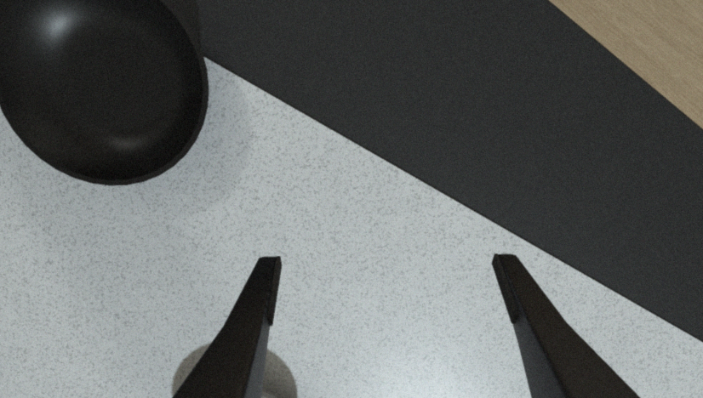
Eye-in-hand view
Let me know the depth of the bowl located at 100,83. 23.0 centimetres
The spot at 639,338 is it farther from camera than the spot at 278,127? yep
Find the depth of the spot at 695,308. 28.1 centimetres
Say the depth of the spot at 521,242. 26.4 centimetres
Estimate how far from the lens the spot at 137,153 is. 23.4 centimetres
i need the depth for the spot at 208,212 25.4 centimetres
